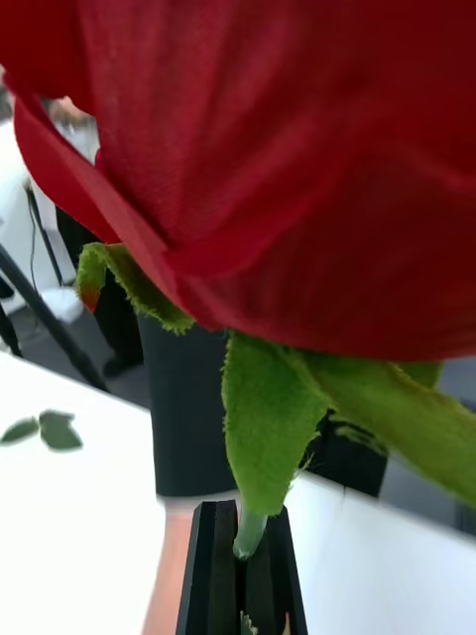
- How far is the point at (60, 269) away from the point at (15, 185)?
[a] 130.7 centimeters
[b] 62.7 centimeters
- [b]
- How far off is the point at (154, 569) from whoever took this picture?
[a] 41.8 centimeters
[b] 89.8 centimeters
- [a]
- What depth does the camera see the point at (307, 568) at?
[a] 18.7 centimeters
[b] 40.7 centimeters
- [b]
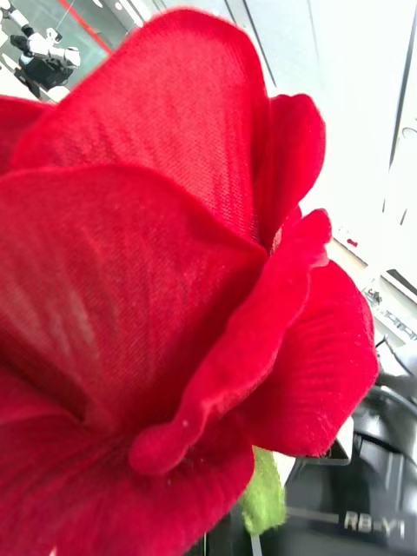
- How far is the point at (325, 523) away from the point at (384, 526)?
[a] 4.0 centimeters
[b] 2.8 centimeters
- [b]
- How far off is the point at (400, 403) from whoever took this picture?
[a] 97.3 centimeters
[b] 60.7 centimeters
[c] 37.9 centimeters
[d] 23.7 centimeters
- [d]
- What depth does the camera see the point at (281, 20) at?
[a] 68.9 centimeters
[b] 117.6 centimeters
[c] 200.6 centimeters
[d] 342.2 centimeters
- [d]
